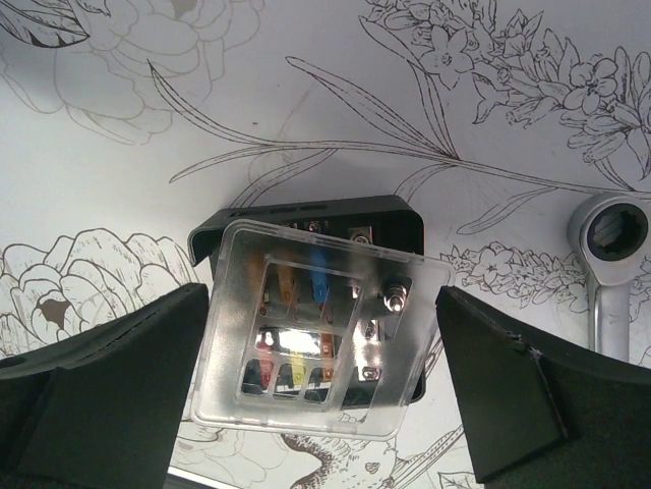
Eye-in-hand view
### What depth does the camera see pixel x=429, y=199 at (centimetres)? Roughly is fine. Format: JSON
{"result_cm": 18}

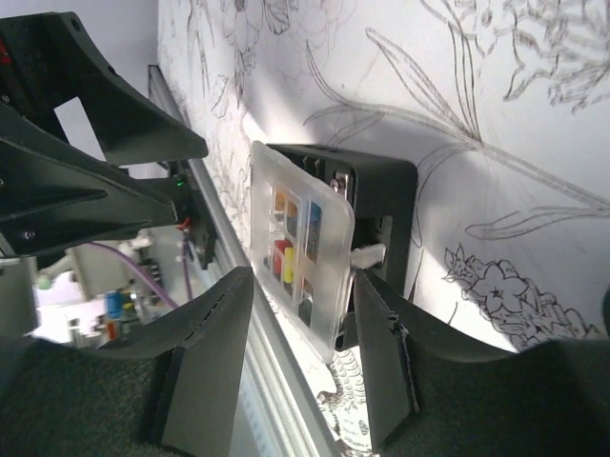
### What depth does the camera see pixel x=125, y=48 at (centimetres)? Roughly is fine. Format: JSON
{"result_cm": 60}

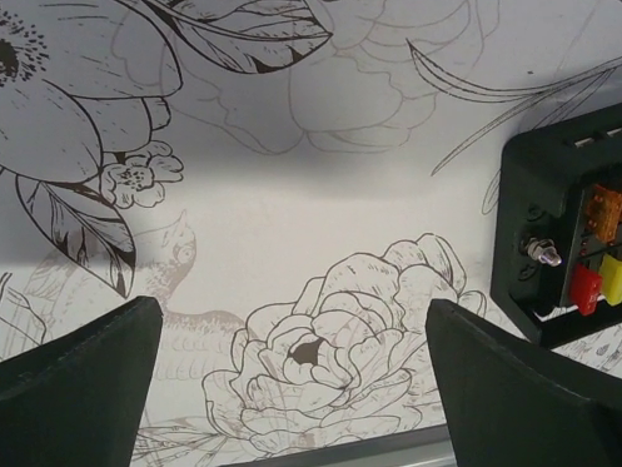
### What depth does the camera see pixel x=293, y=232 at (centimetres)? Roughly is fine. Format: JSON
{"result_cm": 17}

